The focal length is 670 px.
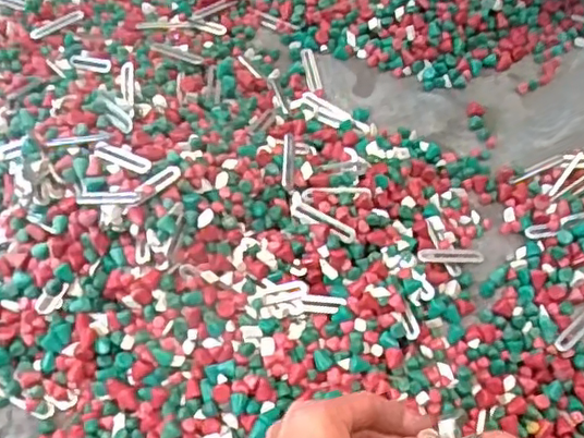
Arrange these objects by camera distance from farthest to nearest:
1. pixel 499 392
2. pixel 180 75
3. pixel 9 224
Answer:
pixel 180 75 → pixel 9 224 → pixel 499 392

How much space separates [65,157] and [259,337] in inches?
8.71

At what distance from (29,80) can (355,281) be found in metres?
0.374

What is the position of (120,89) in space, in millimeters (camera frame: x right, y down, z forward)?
(-151, -113, 600)

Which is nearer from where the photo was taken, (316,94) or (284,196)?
(284,196)

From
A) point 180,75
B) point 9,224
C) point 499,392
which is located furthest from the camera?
point 180,75

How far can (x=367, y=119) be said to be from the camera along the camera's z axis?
66.2 cm

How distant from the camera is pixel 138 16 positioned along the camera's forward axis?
738 millimetres

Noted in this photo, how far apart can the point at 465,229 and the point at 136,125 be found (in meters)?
0.302

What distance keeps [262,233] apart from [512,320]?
8.76 inches

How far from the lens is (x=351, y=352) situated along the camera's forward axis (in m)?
0.526

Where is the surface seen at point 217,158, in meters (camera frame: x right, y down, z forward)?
(-0.063, -0.051, 0.570)

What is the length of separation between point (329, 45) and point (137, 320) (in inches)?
13.87

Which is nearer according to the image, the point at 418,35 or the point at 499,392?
the point at 499,392

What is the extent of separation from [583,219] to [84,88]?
0.468 metres

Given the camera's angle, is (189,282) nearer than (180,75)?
Yes

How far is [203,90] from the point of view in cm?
64.9

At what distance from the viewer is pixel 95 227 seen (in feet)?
1.800

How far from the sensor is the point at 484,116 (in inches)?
26.28

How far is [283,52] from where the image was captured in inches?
27.95

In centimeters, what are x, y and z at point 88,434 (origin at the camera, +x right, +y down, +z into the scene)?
(-15.6, 16.6, 52.7)

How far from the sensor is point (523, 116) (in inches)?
26.02

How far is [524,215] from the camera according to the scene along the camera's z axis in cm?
59.8
